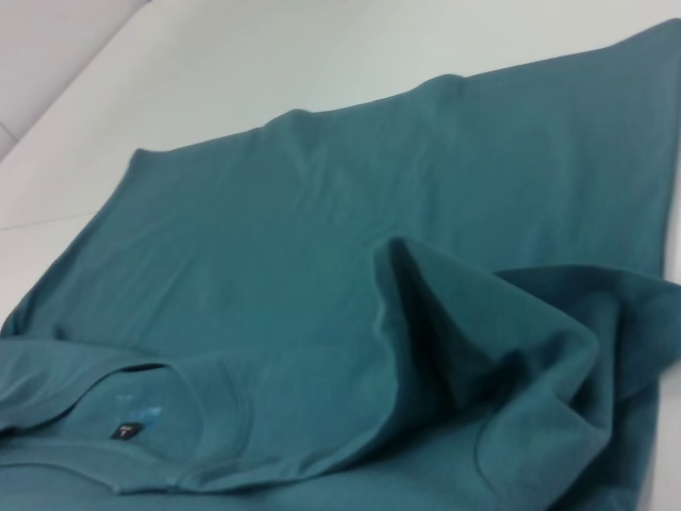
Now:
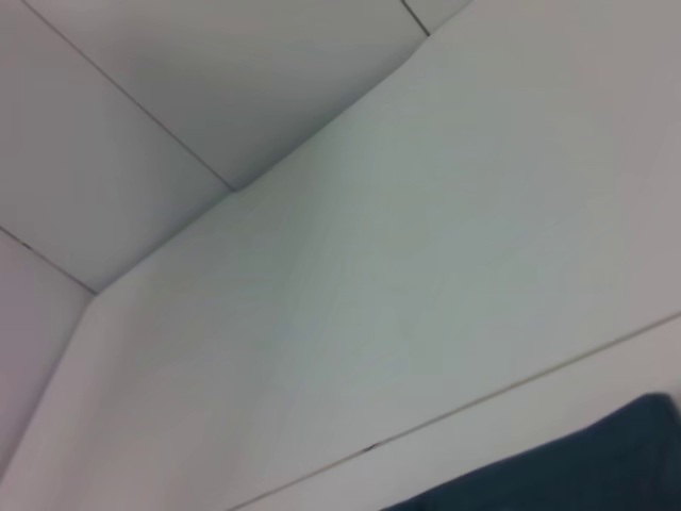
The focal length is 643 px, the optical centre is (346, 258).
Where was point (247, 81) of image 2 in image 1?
out of view
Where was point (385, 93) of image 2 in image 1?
out of view
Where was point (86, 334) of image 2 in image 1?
[130, 34]
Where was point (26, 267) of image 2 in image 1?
out of view
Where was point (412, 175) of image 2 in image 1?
out of view
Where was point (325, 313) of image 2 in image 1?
[376, 47]
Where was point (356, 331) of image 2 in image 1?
[403, 66]
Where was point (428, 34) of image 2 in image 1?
out of view
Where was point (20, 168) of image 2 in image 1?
out of view
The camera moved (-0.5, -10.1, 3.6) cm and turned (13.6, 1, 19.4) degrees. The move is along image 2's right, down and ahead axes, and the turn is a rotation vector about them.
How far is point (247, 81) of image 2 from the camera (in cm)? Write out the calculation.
Same point in image 1: out of view, so can't triangulate
Depth ≈ 91.1 cm
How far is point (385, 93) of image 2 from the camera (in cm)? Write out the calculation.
Same point in image 1: out of view, so can't triangulate
Depth ≈ 85.2 cm
